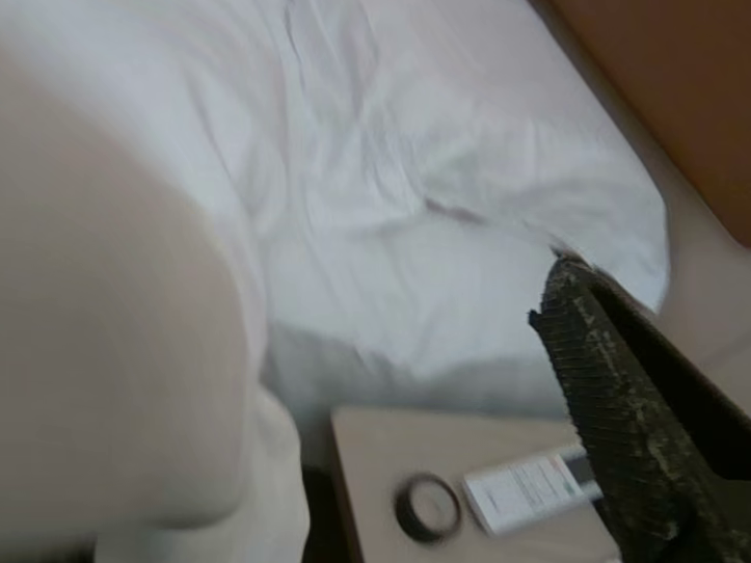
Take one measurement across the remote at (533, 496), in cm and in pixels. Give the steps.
True size: about 5.6 cm
Endpoints: (521, 459), (542, 520)
Apparent size = sqrt((542 - 521)^2 + (520 - 459)^2) = 65 px
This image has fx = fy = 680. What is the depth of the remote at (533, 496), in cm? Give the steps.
Distance from the camera = focal length * true size / apparent size = 680 * 5.6 / 65 = 58.6 cm
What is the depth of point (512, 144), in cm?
68.1
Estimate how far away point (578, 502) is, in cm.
62.1
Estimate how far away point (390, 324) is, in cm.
62.2
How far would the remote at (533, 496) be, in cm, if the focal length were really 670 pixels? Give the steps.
Distance from the camera = focal length * true size / apparent size = 670 * 5.6 / 65 = 57.7 cm
